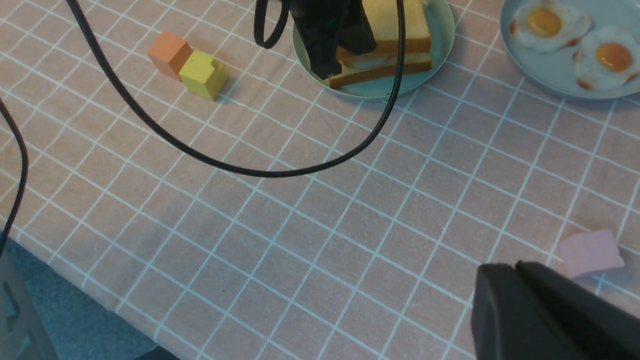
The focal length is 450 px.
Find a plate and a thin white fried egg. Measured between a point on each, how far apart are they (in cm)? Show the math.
Plate: pixel (372, 90), depth ≈ 52.2 cm
Thin white fried egg: pixel (550, 25), depth ≈ 52.6 cm
Difference in the image plane ≈ 21.9 cm
Depth difference = 52.6 − 52.2 = 0.4 cm
Straight-line distance = √(difference in the image plane² + depth difference²) = √(21.9² + 0.4²) = 21.9 cm
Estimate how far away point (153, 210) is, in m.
0.485
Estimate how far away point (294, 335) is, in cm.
42.5
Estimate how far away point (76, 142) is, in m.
0.526
